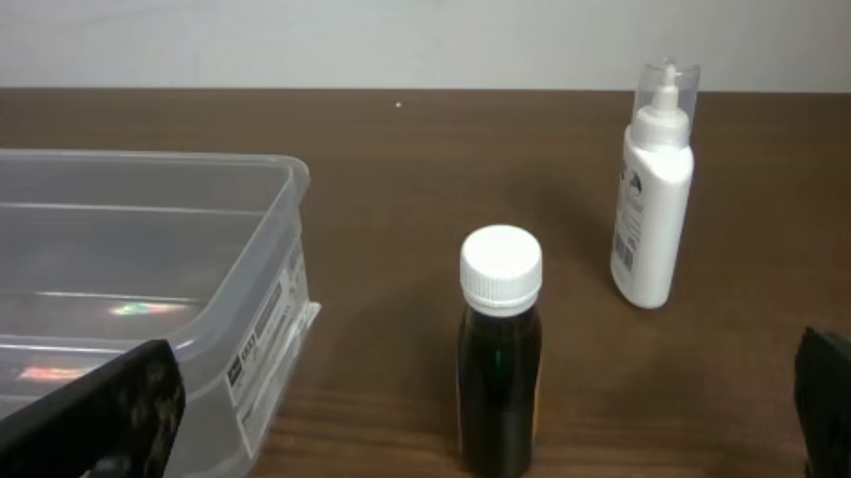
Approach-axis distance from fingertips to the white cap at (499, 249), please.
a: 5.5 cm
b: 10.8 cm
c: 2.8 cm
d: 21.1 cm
b
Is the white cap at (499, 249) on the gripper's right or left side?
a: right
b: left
a
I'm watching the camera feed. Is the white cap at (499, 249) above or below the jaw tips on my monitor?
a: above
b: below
a
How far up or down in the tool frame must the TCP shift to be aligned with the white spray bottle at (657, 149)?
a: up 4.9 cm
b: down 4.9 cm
b
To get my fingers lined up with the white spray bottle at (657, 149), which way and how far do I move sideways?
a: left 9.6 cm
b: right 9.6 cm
b
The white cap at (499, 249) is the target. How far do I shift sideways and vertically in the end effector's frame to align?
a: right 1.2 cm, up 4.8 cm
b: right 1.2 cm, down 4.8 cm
b
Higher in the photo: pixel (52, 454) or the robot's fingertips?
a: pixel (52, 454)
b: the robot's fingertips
b
